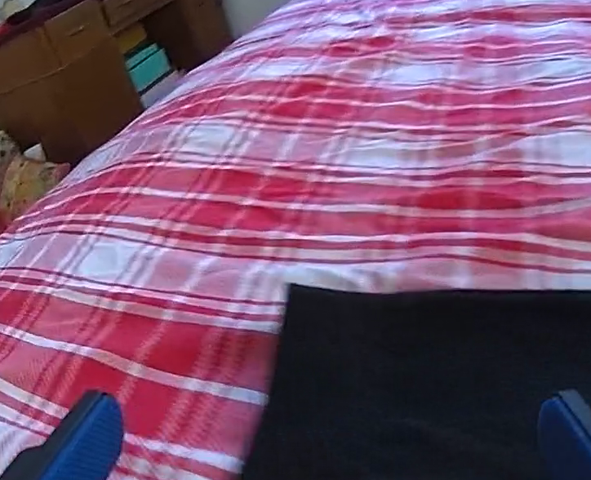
Q1. Tell me if the surface at [253, 4] is nearer to the camera than 5m.
A1. yes

Q2. Say which is more distant from the camera: the surface at [14, 117] or the surface at [575, 73].
A2. surface at [14, 117]

Q3. How far is the surface at [48, 44] from the surface at [575, 73] in meters? Leave out the unit.
A3. 1.55

Q4. I want to know how far the surface at [48, 44] is from the camera. Give it in meters. Leave out the unit.
A4. 1.41

Q5. How far from the camera would you say the surface at [196, 466] is in meters? Leave out the unit.
A5. 0.20

Q6. Give me the difference in range between the surface at [134, 60] and the surface at [145, 211], the first being farther. Give it in meters. Leave out the unit.
A6. 1.48

Q7. Give an estimate of the distance between the surface at [196, 466] and the surface at [253, 4]. Give it in meters. Leave out the unit.
A7. 2.35

